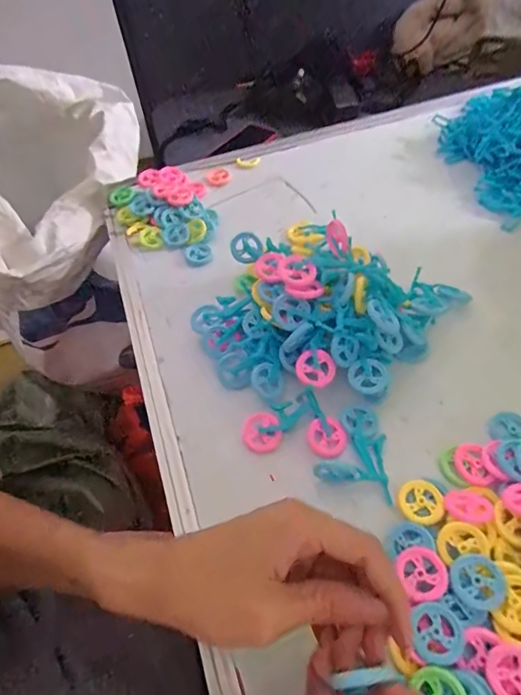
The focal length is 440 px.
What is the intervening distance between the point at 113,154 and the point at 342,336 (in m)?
0.445

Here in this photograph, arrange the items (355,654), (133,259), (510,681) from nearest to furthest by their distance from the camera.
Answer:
(355,654), (510,681), (133,259)

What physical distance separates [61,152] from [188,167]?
0.322 m

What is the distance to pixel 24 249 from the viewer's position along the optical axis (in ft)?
1.634

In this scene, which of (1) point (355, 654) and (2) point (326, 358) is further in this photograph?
(2) point (326, 358)

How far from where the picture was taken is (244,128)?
1032 mm

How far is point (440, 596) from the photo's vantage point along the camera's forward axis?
0.261m

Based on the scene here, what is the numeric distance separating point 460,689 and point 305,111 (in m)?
1.109

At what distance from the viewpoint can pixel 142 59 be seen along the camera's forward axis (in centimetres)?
93.3

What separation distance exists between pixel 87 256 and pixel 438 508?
0.457 m

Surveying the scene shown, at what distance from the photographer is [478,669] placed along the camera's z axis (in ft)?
0.796

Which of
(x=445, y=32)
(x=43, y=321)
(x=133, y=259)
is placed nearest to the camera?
(x=133, y=259)

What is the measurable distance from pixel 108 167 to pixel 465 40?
987 millimetres

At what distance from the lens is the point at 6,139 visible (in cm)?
70.2

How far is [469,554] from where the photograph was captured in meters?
0.270

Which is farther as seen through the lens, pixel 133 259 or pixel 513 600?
pixel 133 259

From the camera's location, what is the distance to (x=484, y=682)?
0.237 m

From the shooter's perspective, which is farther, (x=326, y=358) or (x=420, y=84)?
(x=420, y=84)

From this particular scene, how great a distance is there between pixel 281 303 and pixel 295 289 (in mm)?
15

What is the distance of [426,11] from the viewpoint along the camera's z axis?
1.005 metres

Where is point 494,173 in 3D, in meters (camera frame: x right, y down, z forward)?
(0.262, -0.195, 0.495)

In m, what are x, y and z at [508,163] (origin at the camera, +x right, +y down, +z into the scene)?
(0.276, -0.204, 0.492)

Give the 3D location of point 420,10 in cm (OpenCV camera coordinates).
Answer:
(36.3, -76.3, 100.0)
